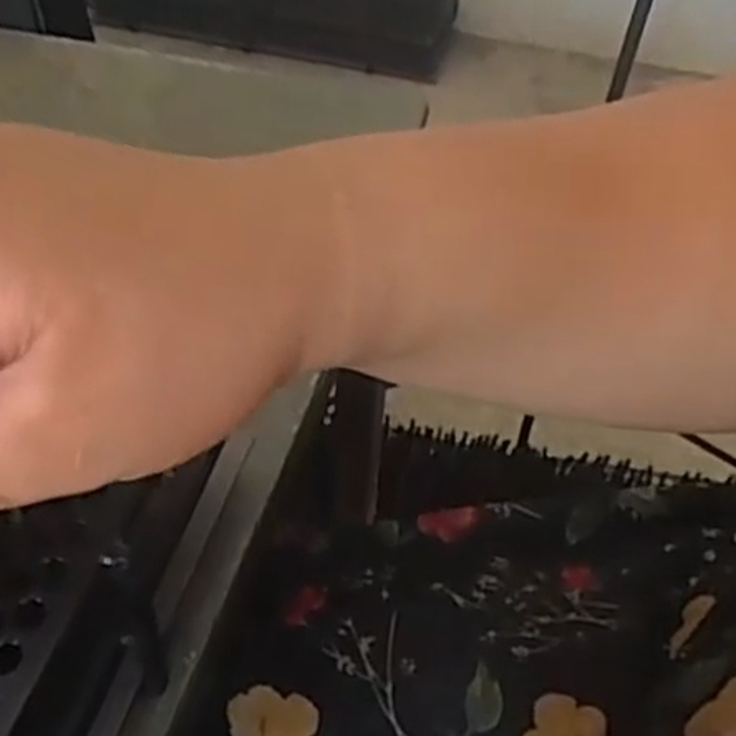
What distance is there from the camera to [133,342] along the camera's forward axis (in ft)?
0.579

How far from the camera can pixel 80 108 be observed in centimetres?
52.0

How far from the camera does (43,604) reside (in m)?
0.239

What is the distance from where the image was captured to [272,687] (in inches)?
15.56

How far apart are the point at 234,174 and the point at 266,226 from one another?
0.011 meters

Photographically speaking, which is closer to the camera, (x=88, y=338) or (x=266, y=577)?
(x=88, y=338)

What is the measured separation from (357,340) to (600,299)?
7.6 cm

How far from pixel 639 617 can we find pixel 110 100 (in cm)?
36.8

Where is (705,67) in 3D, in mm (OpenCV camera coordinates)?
(505, -452, 1495)

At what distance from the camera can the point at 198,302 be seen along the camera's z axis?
0.595 ft

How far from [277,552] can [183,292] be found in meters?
0.273

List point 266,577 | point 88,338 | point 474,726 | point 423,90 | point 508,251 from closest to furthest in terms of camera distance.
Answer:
1. point 88,338
2. point 508,251
3. point 474,726
4. point 266,577
5. point 423,90

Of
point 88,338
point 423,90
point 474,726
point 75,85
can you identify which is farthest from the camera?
point 423,90

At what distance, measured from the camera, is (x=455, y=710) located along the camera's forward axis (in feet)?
1.223

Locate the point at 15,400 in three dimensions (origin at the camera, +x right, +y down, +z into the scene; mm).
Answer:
(-65, 6, 176)

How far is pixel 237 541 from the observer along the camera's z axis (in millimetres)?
341

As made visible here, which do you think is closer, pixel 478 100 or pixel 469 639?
pixel 469 639

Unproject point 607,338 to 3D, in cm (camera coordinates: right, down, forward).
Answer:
(6.3, -0.8, 26.2)

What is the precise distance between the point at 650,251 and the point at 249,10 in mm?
1273

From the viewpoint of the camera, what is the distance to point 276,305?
0.196 metres

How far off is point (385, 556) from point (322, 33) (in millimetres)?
1142

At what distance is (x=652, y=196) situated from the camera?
27.1cm

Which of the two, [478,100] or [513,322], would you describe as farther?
[478,100]
